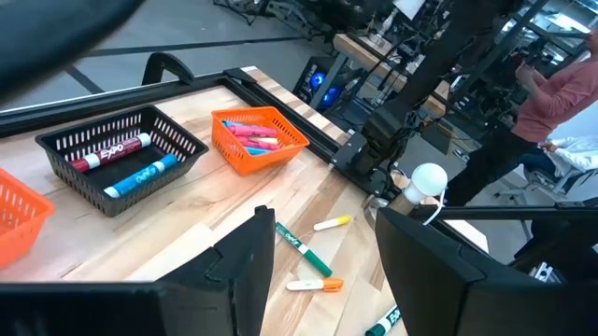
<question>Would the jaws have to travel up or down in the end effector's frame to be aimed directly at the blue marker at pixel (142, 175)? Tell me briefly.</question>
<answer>Shift down.</answer>
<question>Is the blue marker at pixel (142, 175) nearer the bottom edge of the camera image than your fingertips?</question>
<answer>No.</answer>
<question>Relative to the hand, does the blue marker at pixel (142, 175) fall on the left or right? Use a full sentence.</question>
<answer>To center on the blue marker at pixel (142, 175), the arm must translate left.</answer>
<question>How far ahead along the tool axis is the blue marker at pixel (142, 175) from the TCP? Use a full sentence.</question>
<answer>The approach depth from the fingertips to the blue marker at pixel (142, 175) is about 9.9 in.</answer>
